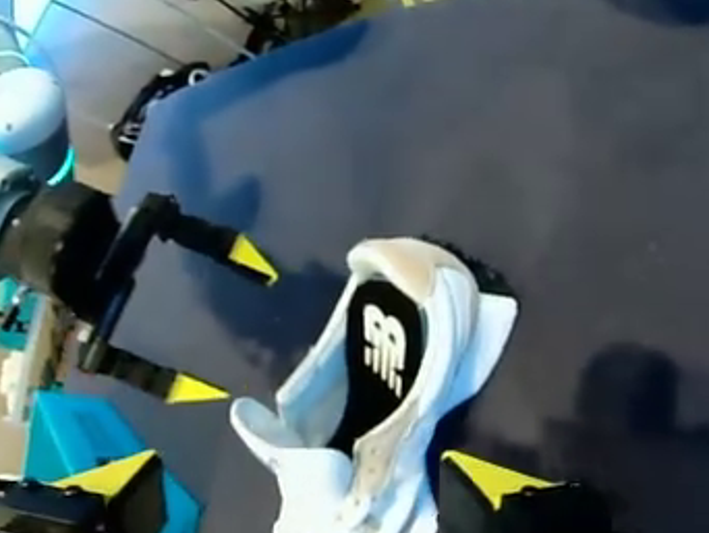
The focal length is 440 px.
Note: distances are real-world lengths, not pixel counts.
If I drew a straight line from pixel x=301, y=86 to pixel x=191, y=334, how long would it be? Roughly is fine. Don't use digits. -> three hundred sixty-six millimetres
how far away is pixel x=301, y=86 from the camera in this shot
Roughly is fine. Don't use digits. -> five hundred fifty-five millimetres
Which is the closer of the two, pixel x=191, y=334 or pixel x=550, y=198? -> pixel x=550, y=198
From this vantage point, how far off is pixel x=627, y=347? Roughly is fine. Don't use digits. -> two hundred forty-two millimetres
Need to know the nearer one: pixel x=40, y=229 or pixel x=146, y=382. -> pixel x=40, y=229
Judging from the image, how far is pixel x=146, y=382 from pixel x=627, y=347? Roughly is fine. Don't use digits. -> three hundred twelve millimetres
